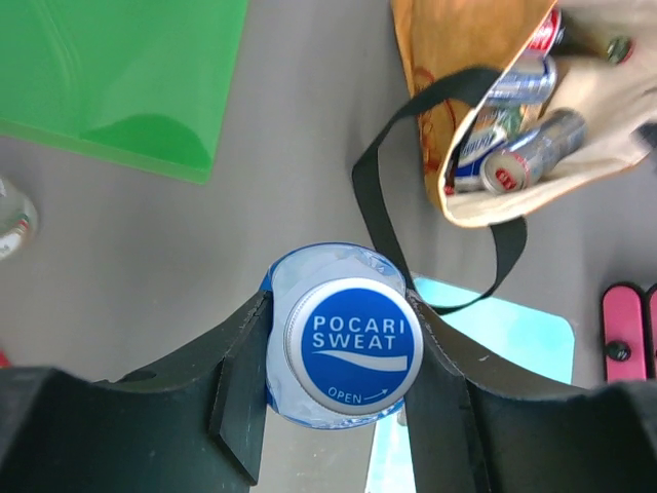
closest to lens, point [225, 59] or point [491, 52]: point [491, 52]
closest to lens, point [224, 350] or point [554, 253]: point [224, 350]
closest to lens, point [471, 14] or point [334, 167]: point [471, 14]
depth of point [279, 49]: 43.7 cm
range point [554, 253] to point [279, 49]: 46.4 cm
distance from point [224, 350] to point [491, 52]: 33.0 cm
